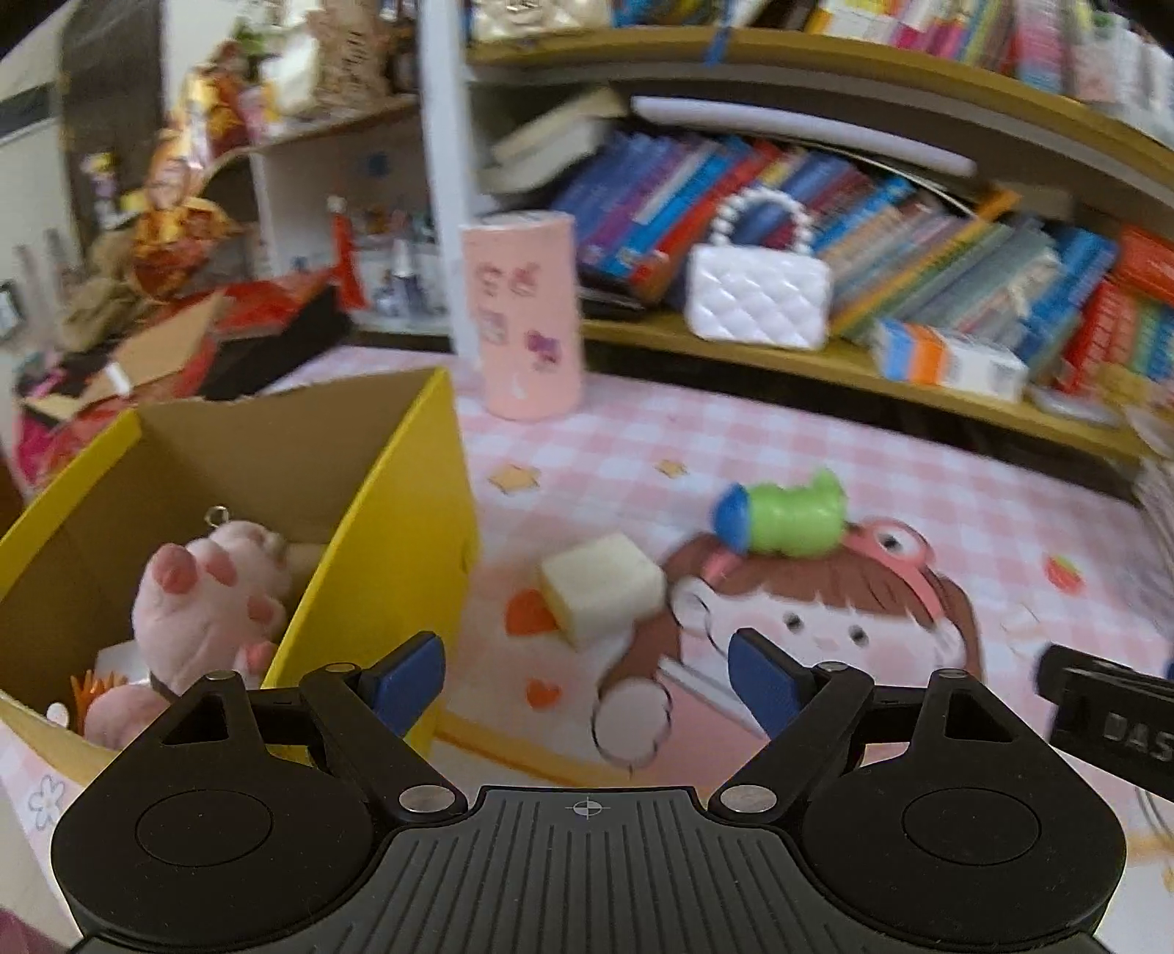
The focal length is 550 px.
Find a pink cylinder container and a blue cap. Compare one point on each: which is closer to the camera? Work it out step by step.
Pink cylinder container: at (519, 256), depth ~ 35.8 cm
Blue cap: at (731, 514), depth ~ 29.2 cm
Comparison: 29.2 < 35.8
Answer: blue cap
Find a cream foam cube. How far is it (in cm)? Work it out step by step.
Pixel: (596, 588)
Edge pixels: (549, 607), (657, 565)
Apparent size = sqrt((657 - 549)**2 + (607 - 565)**2) = 116 px
True size ~ 5.6 cm
Depth = focal length * true size / apparent size = 550 * 5.6 / 116 = 26.6 cm
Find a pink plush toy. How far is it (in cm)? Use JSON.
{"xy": [210, 597], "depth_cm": 20.1}
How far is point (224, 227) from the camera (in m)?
0.620
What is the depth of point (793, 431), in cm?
42.0
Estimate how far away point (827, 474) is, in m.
0.293
